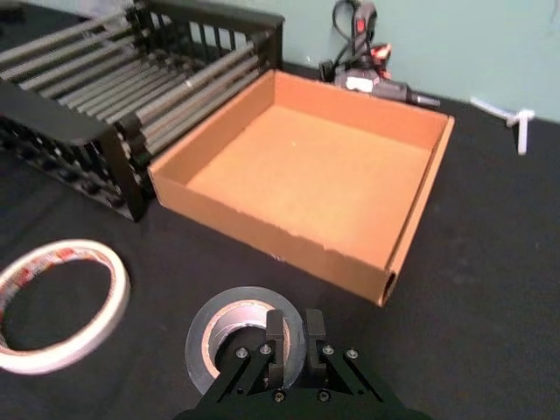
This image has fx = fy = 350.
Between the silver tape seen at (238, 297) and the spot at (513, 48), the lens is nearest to the silver tape seen at (238, 297).
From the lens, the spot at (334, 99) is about 371 mm away.
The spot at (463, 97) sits 417 mm from the camera.
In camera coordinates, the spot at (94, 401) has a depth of 194 mm.
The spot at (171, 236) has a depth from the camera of 276 mm.
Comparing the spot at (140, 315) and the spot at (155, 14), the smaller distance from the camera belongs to the spot at (140, 315).
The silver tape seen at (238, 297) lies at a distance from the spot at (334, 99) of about 260 mm.
